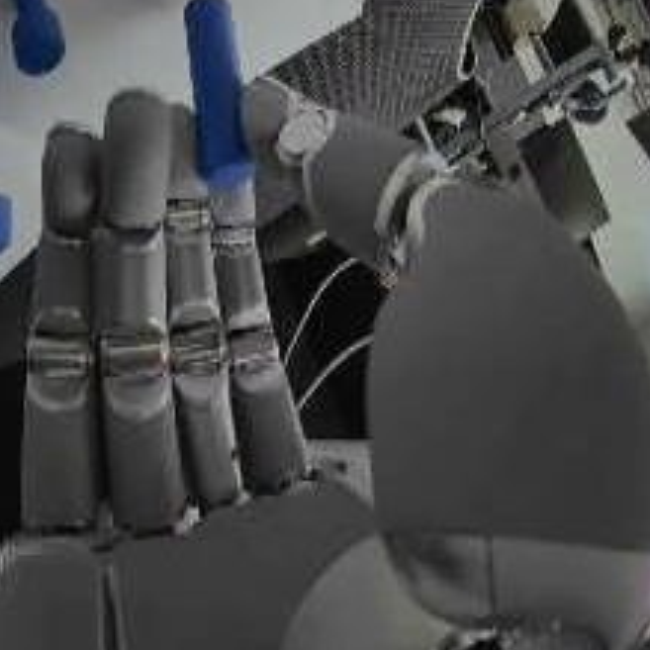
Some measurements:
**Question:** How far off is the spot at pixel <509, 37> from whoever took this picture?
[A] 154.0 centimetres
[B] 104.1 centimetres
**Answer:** [B]

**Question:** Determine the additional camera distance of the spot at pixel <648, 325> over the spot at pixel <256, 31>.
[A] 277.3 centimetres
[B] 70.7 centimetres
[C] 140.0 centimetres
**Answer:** [A]

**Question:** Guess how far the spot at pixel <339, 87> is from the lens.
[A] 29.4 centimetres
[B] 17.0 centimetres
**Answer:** [A]

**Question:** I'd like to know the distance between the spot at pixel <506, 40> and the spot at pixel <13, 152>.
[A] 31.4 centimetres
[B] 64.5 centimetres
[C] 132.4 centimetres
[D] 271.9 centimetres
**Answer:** [C]

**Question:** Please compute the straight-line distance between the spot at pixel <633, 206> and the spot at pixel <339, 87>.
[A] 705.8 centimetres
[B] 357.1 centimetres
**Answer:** [B]

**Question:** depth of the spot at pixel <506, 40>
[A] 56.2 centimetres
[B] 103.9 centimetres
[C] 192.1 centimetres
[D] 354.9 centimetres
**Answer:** [B]

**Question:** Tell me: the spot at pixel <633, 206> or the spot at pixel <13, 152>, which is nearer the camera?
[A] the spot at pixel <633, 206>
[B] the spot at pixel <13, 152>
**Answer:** [B]

